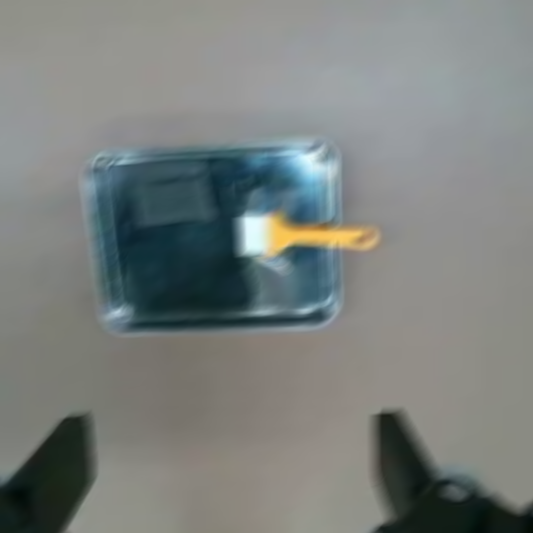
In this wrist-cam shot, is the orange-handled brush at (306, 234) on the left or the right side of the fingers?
Looks like right.
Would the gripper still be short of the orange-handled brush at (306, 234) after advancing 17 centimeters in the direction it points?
Yes.
